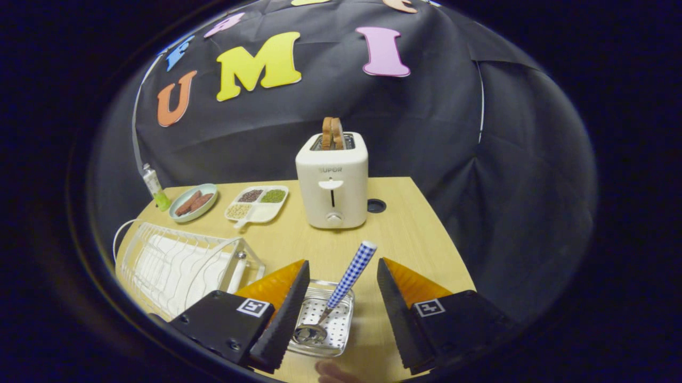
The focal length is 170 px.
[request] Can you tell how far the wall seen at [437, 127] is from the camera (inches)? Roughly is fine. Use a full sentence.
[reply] The camera sees the wall seen at [437, 127] at a depth of 21 in.
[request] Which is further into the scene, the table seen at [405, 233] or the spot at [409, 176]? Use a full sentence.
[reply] Comparing the table seen at [405, 233] with the spot at [409, 176], the object at greater depth is the spot at [409, 176].
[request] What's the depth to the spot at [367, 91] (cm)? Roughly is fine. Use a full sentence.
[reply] In this image, the depth of the spot at [367, 91] is roughly 45 cm.
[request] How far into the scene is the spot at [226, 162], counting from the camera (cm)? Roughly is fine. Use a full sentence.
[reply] Relative to the camera, the spot at [226, 162] sits at a depth of 56 cm.
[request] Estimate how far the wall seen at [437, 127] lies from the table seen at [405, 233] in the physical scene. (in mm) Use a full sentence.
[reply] The estimated distance from the wall seen at [437, 127] to the table seen at [405, 233] is 483 mm.
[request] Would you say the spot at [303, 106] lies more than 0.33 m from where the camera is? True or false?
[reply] True.
